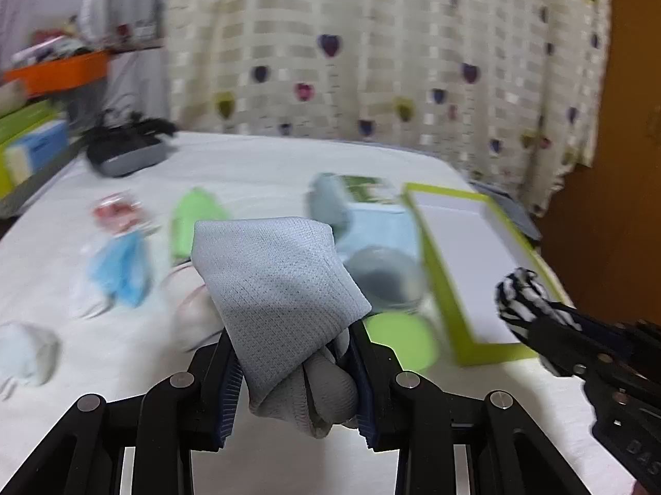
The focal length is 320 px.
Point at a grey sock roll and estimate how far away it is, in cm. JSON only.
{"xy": [280, 294], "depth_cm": 9.1}
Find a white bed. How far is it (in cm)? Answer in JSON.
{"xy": [120, 350], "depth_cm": 22.1}
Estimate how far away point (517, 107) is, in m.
0.746
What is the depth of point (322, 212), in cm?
34.4
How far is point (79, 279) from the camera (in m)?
0.248
